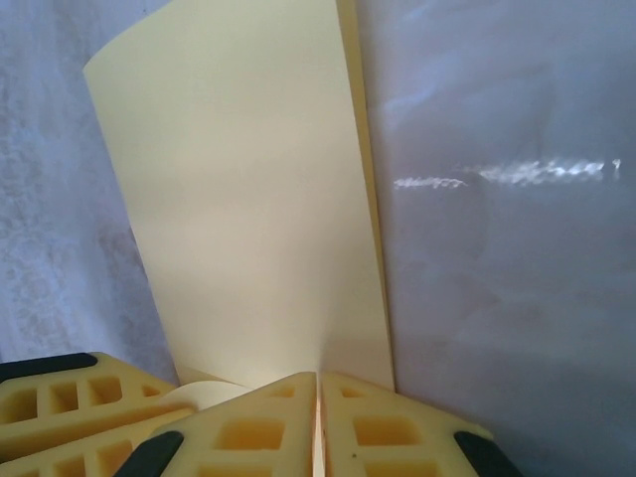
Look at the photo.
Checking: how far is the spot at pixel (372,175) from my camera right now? Somewhere near 72 mm.
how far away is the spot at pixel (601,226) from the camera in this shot I'd say 51 mm.
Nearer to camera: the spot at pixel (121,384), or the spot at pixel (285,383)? The spot at pixel (285,383) is closer.
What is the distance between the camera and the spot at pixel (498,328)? It's 62 mm away.
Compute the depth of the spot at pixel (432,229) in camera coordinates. About 66 mm.
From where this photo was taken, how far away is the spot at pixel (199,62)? About 92 mm.
